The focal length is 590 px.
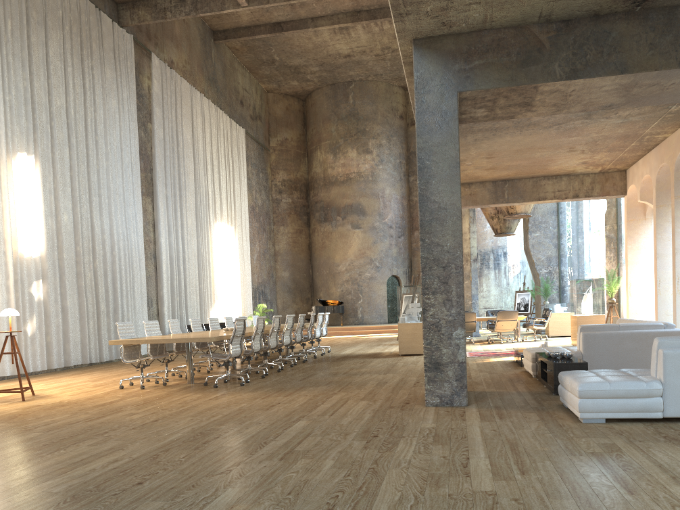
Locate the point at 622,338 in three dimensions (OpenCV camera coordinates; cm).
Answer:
(386, 114, 803)

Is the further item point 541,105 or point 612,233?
point 612,233

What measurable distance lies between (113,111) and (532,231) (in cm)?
1306

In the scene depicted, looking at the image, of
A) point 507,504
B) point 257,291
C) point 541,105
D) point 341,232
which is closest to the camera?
point 507,504

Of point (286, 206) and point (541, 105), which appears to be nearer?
point (541, 105)

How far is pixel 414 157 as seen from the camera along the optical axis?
29795 millimetres

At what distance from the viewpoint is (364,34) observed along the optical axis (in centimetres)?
2408

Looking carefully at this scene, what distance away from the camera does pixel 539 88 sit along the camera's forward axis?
640cm

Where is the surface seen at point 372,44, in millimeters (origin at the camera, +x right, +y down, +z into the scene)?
(1279, -8271, 24979)

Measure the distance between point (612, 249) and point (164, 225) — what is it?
1302cm

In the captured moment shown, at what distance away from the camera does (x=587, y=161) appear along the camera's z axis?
40.3ft

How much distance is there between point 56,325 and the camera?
1254 cm

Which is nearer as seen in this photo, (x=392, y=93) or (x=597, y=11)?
(x=597, y=11)

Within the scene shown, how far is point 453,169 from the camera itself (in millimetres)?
6351

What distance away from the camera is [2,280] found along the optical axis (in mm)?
11207

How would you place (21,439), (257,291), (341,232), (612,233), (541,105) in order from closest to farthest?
(21,439)
(541,105)
(612,233)
(257,291)
(341,232)

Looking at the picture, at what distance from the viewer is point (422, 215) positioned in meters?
6.37

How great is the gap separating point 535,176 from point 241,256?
44.1 ft

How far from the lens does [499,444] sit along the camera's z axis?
4.36 metres

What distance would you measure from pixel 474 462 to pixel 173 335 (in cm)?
718

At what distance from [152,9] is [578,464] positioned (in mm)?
16234

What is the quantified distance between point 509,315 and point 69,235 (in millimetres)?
10858

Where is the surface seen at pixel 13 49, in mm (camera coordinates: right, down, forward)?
(-6400, -3977, 12343)
